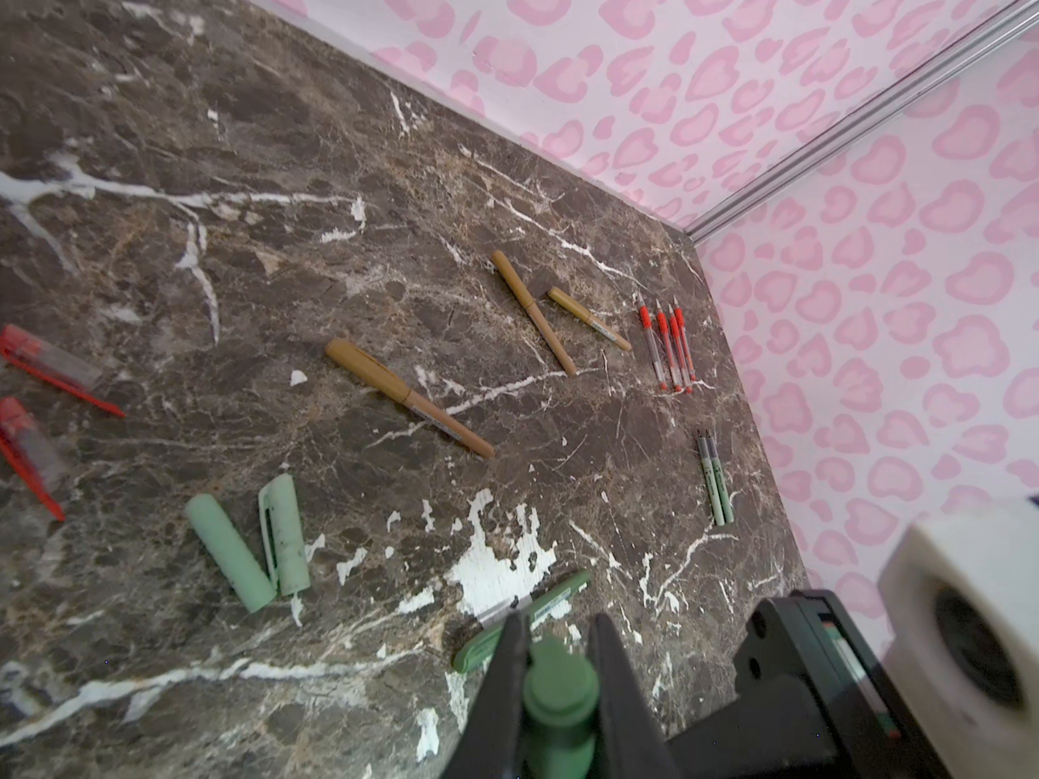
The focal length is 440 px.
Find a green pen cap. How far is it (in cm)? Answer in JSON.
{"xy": [219, 537], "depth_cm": 20.8}
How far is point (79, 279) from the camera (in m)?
0.21
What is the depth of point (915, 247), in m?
0.68
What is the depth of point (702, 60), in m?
0.55
